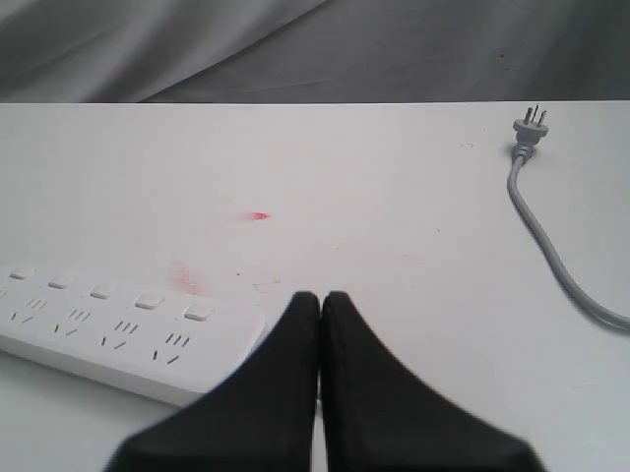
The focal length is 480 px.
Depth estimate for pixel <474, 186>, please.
approximately 48.6 centimetres

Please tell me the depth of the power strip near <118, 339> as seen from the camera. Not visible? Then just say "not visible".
approximately 32.1 centimetres

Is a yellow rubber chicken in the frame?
no

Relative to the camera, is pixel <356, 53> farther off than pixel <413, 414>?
yes

